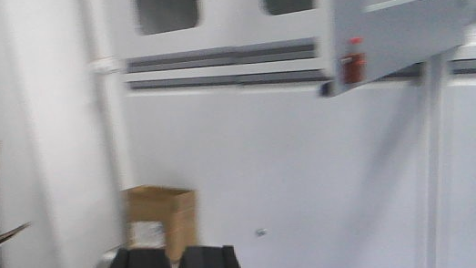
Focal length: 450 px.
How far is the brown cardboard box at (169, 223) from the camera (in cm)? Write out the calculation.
True size ≈ 24.9 cm
Edge pixels: (128, 225), (196, 222)
Apparent size = sqrt((196 - 128)^2 + (225 - 222)^2) = 68 px
Depth = focal length * true size / apparent size = 450 * 24.9 / 68 = 164.8 cm
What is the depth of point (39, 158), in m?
1.398
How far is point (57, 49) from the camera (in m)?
1.418
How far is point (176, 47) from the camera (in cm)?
125.8
